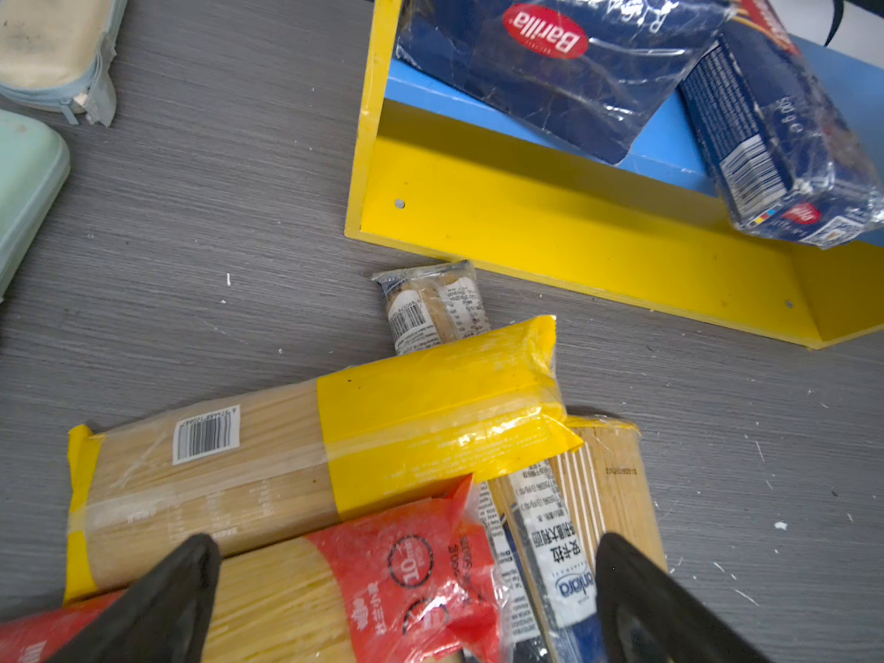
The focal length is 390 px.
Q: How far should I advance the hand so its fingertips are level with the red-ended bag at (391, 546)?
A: About 0.064 m
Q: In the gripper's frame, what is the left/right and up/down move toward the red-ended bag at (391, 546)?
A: 0.003 m to the left, then 0.081 m down
